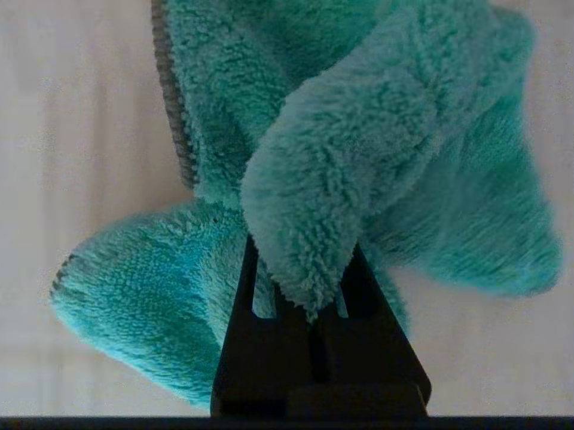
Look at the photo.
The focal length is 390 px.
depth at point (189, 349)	12.7 cm
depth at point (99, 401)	14.8 cm
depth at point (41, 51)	14.0 cm
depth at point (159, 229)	12.2 cm
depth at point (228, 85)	11.4 cm
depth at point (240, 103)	11.6 cm
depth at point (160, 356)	12.4 cm
